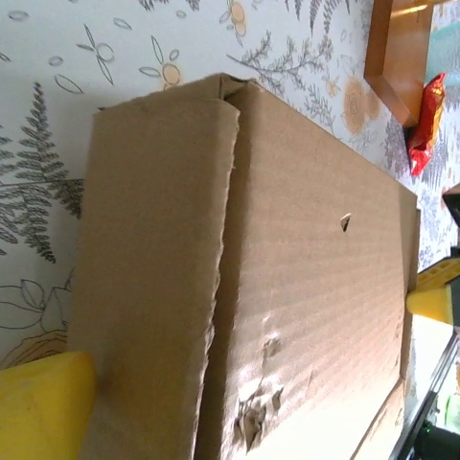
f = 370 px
(1) If something struck the red wrapper on its left as seen in the photo, would the red wrapper move toward the middle or the edge of the frame?
Solution: the edge
(2) Would the red wrapper have to move rightward in the picture to reach its centre?
Solution: no
